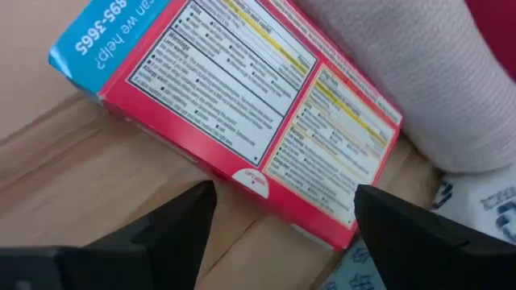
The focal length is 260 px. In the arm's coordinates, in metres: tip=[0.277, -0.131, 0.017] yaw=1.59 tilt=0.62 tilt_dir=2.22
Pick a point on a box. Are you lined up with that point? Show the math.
Box: at (234, 105)
Going straight down, the gripper lands at: (284, 192)
Offset right in the image ≈ -0.023 m
Offset up in the image ≈ 0.035 m
Image right, in the arm's axes = (cos(yaw), sin(yaw)) = (cos(1.59), sin(1.59)) = (-0.019, 1.000)
Image up, in the arm's axes = (-sin(yaw), cos(yaw)) = (-1.000, -0.019)
Move = offset right × image right + offset up × image up = -0.023 × (-0.019, 1.000) + 0.035 × (-1.000, -0.019) = (-0.035, -0.024) m
New position = tip + move = (0.277, -0.131) + (-0.035, -0.024) = (0.242, -0.155) m
Length of the move = √((-0.035)² + (-0.024)²) = 0.042 m
Lined up (within 0.02 m)? 0.042 ≥ 0.02, so no
